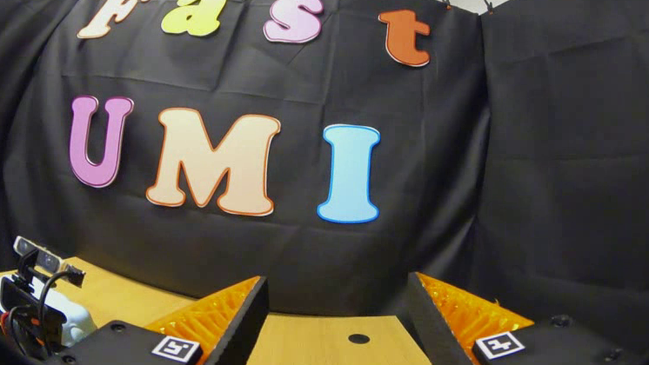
In terms of distance to the camera, which is greater: pixel (104, 219) or pixel (448, 238)? Reply in plain English. -> Comparing pixel (104, 219) with pixel (448, 238), the object at greater depth is pixel (448, 238).
If I'm looking through this camera, how far away is pixel (356, 40)? Reply in plain English. -> Pixel (356, 40) appears at a camera distance of 812 millimetres.
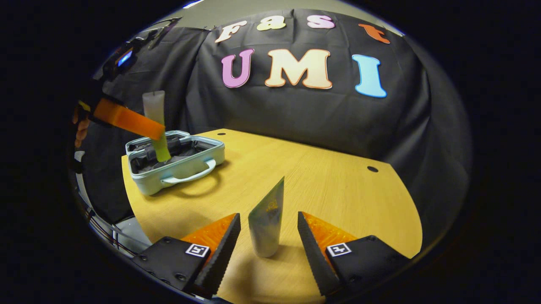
In terms of distance to the camera, which is greater: pixel (189, 97) or the wooden table near (338, 189)? Reply in plain English. -> Comparing pixel (189, 97) with the wooden table near (338, 189), the object at greater depth is pixel (189, 97).
If I'm looking through this camera, how far away is the open pale blue suitcase near (177, 162)? Reply in plain English. -> The open pale blue suitcase near (177, 162) appears at a camera distance of 307 millimetres.
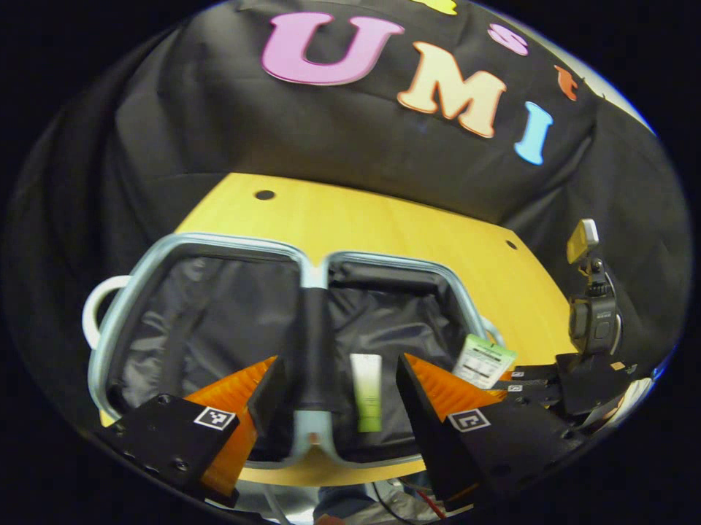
In terms of distance to the camera, which is greater: the green-and-white tube near (366, 390) or the wooden table near (389, 226)? Reply in plain English. -> Comparing the green-and-white tube near (366, 390) with the wooden table near (389, 226), the object at greater depth is the wooden table.
If I'm looking through this camera, how far away is pixel (244, 264)? Reply in plain English. -> Pixel (244, 264) appears at a camera distance of 304 millimetres.
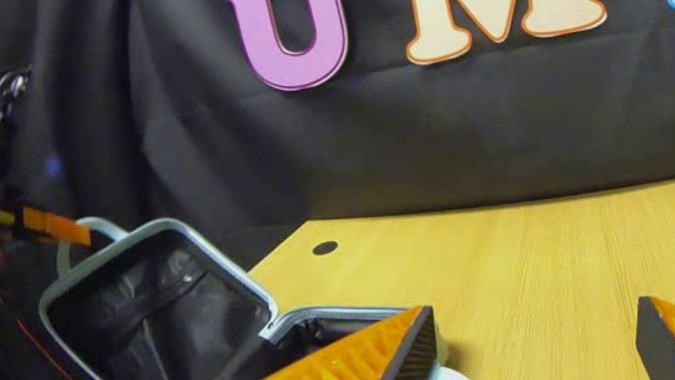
In terms of distance to the camera, which is greater: the table near (593, 266) or pixel (299, 247)? Reply in plain English. -> Comparing the table near (593, 266) with pixel (299, 247), the object at greater depth is pixel (299, 247).
If I'm looking through this camera, how far away is pixel (481, 213)? Reply in plain English. -> Pixel (481, 213) appears at a camera distance of 779 millimetres.
